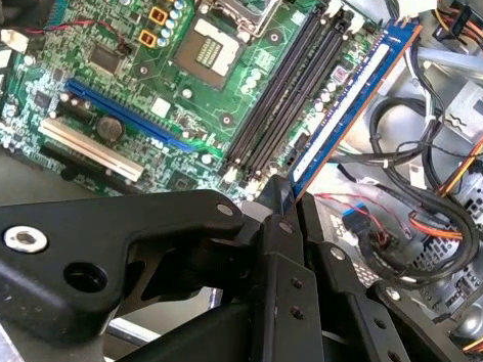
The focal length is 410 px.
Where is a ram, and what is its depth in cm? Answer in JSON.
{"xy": [354, 102], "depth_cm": 14.1}
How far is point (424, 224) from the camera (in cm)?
34.9
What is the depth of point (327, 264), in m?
0.115
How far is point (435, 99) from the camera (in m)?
0.306
